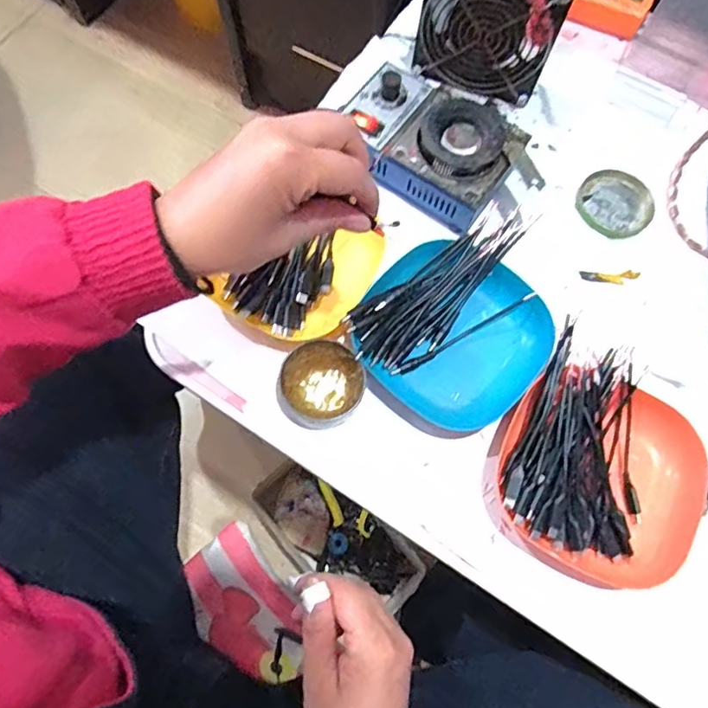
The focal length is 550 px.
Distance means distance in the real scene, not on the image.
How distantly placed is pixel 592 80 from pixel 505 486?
0.421 meters

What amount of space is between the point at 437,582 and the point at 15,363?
599 millimetres

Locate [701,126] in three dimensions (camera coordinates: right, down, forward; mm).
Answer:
(336, -219, 529)

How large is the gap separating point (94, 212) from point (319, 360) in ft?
0.639

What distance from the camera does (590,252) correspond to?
18.96 inches

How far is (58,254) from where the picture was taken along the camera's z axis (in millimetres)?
267

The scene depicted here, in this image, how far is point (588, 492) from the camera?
393mm

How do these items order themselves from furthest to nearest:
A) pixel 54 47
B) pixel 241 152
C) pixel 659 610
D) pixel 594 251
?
1. pixel 54 47
2. pixel 594 251
3. pixel 659 610
4. pixel 241 152

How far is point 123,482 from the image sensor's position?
0.505m

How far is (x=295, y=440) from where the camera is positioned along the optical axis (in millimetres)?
423

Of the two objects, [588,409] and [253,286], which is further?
[253,286]

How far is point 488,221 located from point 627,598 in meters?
0.298

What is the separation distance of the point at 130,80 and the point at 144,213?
4.122ft

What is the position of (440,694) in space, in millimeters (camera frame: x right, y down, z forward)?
(72, 287, 464)

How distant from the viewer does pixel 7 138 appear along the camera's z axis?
1239 millimetres

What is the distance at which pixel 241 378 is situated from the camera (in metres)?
0.429

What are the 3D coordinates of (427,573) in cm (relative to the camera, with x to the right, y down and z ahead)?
(10.3, 30.9, 77.3)

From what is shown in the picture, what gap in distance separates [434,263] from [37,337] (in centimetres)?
28.4

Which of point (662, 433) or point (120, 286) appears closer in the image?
point (120, 286)

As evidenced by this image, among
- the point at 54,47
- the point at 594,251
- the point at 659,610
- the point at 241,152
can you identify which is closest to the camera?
the point at 241,152

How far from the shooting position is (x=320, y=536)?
32.40 inches

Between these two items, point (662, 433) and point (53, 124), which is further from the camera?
point (53, 124)

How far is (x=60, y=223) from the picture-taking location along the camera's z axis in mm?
272
